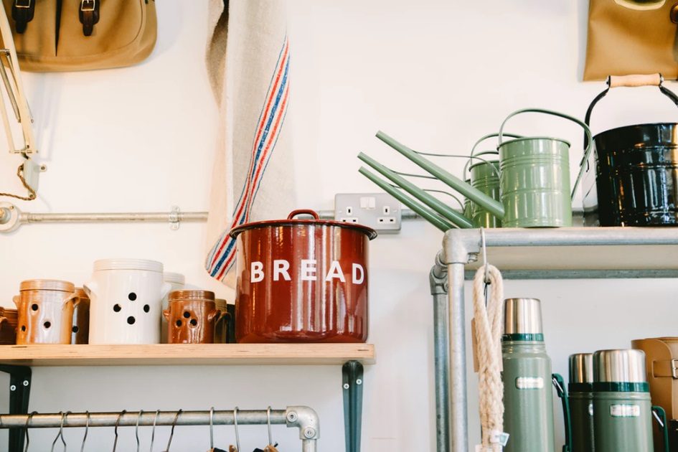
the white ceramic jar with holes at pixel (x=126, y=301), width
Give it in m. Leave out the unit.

0.15

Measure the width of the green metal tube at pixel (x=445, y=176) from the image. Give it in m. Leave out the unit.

0.02

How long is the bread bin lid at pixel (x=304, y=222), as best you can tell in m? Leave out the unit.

0.26

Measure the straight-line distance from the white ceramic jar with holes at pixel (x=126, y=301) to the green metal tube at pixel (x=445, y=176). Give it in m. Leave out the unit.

0.64

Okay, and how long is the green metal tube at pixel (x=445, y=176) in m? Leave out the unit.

0.26

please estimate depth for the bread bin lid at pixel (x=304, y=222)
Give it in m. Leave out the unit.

1.98

